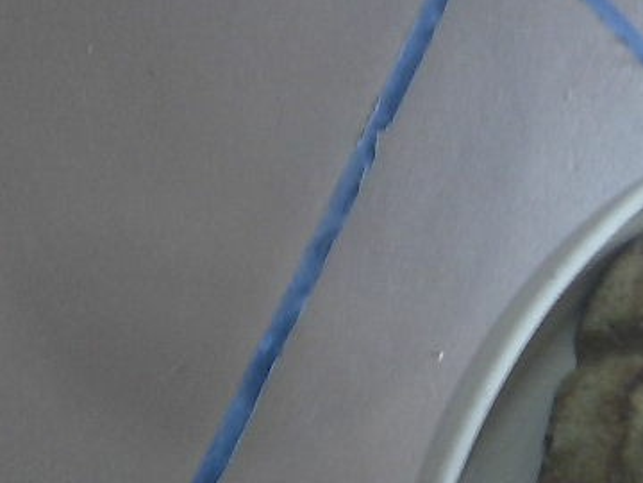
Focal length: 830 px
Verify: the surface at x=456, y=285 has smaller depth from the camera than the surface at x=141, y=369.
no
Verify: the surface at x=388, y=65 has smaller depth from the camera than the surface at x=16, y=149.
no
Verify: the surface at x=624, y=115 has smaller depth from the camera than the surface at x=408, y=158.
no
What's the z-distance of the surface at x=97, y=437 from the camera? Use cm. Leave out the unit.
24.8
